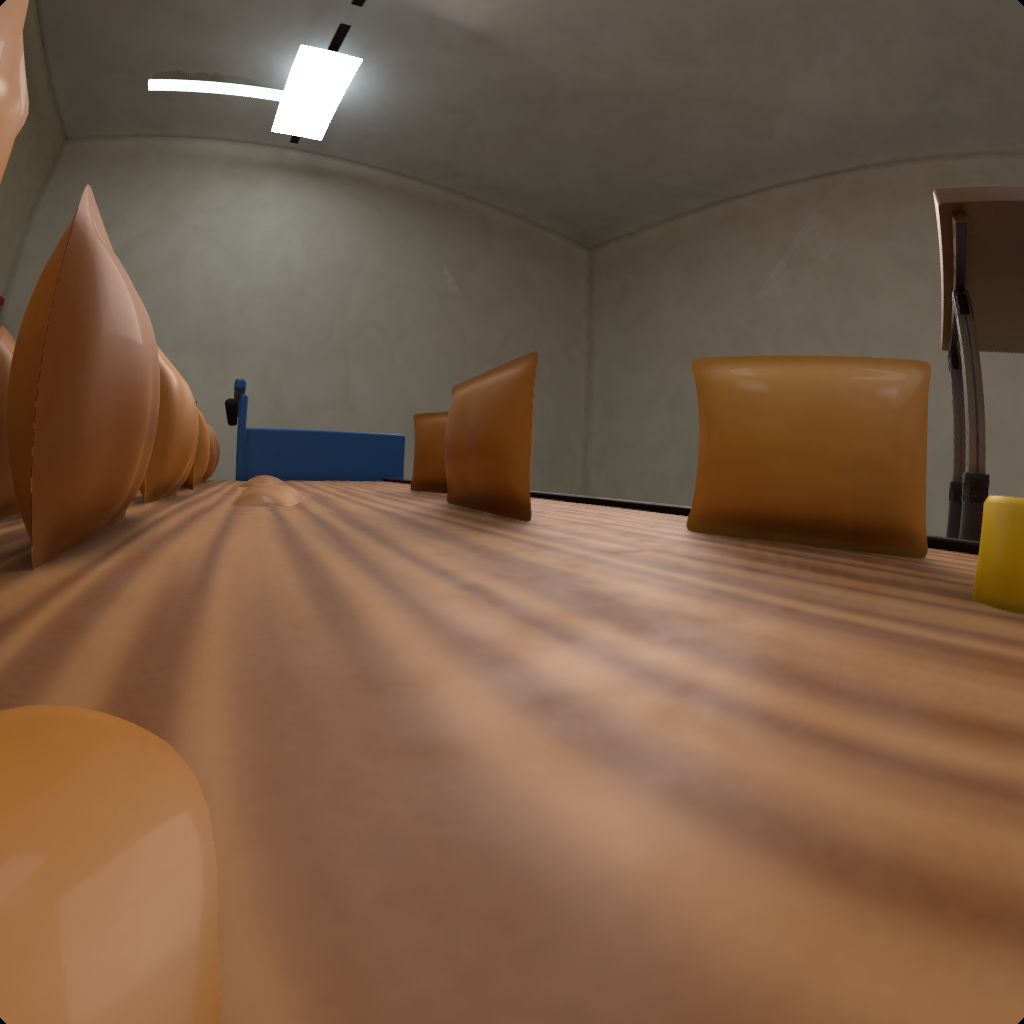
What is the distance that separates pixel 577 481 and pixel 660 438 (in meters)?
1.195

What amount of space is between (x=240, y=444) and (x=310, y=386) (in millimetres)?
2052

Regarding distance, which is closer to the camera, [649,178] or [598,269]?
[649,178]

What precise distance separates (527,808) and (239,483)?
149.5 cm

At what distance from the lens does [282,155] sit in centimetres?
262.9

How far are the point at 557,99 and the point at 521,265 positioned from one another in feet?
6.909

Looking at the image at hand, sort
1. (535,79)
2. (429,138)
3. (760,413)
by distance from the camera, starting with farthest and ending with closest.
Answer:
(429,138) → (535,79) → (760,413)

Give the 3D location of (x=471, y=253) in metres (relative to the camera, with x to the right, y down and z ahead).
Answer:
(-0.421, -2.686, 3.952)

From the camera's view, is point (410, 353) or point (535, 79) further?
point (410, 353)

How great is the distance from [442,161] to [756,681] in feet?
15.215

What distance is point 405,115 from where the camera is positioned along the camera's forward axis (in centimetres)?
246.5

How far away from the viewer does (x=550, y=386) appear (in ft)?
15.556

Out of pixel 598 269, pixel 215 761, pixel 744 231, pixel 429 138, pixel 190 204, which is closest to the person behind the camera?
pixel 215 761

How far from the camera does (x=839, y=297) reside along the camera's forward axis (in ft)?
8.593

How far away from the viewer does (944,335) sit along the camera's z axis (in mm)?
647

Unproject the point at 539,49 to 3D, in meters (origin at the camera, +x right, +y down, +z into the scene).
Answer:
(0.190, -3.190, 1.761)

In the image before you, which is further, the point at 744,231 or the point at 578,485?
the point at 578,485

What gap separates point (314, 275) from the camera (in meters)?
3.083

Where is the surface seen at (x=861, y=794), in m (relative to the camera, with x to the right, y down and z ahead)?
(0.067, 0.054, 0.051)

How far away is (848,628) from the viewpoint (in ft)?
0.461

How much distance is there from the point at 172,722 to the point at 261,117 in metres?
4.436

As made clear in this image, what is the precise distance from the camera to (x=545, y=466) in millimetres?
4807

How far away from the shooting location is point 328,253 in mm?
3115
